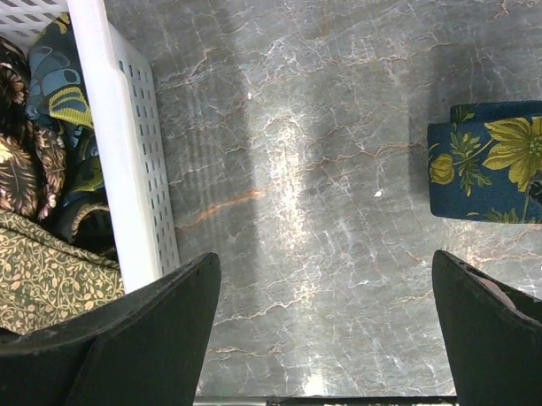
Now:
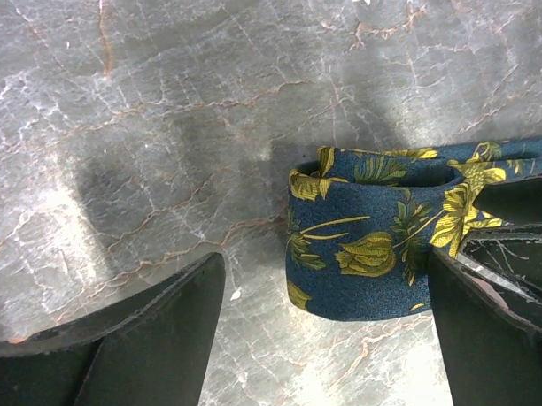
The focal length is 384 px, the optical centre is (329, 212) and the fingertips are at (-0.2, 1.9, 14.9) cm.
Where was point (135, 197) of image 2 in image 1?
[326, 116]
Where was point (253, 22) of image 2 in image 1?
[418, 0]
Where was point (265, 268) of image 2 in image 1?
[401, 179]
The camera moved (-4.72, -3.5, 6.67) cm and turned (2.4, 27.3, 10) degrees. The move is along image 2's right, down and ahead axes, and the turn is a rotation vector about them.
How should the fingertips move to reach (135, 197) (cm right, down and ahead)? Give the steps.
Match in image 1: (326, 116)
Lens distortion: small
Without the rotation = (326, 116) rotated by (-2.4, -27.3, -10) degrees = (110, 141)
Disparity in y = 141 - 197 = -56 px
Pixels from centre = 141 - 212 = -71 px
Depth = (focal length * move down - pixels from centre * move ahead) / disparity = (384 * (-3.5) - (-71) * 6.67) / (-56) = (-1344 - (-473.57)) / (-56) = -870.43 / (-56) = 15.5 cm
Right of the camera = (x - centre x) * depth / focal length = (135 - 329) * 15.5 / 384 = -7.8 cm
Down from the camera = (y - centre y) * depth / focal length = (197 - 212) * 15.5 / 384 = -0.6 cm
Offset = (right, down, depth) - fingertips = (-7.8, -0.6, 15.5) - (-0.2, 1.9, 14.9) = (-7.6, -2.5, 0.6) cm
Is that point where the fingertips would close? no
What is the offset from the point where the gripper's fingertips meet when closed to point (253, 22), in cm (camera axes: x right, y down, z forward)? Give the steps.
Match in image 1: (418, 0)
Lens distortion: small
Without the rotation = (418, 0) rotated by (-2.4, -27.3, -10) degrees = (195, 19)
Disparity in x = 195 - 253 = -58 px
Pixels from centre = 195 - 329 = -134 px
Depth = (focal length * move right - pixels from centre * move ahead) / disparity = (384 * (-4.72) - (-134) * 6.67) / (-58) = (-1812.48 - (-893.78)) / (-58) = -918.7 / (-58) = 15.8 cm
Right of the camera = (x - centre x) * depth / focal length = (253 - 329) * 15.8 / 384 = -3.1 cm
Down from the camera = (y - centre y) * depth / focal length = (22 - 212) * 15.8 / 384 = -7.8 cm
Offset = (right, down, depth) - fingertips = (-3.1, -7.8, 15.8) - (-0.2, 1.9, 14.9) = (-2.9, -9.7, 0.9) cm
Is that point where the fingertips would close? no
